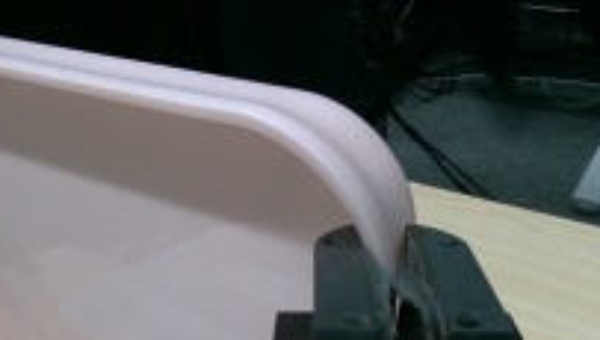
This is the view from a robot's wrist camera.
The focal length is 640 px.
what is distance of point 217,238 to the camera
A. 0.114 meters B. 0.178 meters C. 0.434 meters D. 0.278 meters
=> B
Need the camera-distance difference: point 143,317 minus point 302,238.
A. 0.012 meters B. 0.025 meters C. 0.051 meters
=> C
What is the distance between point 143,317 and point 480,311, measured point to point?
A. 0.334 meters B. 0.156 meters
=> B
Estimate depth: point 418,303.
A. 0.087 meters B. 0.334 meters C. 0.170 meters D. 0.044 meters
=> A
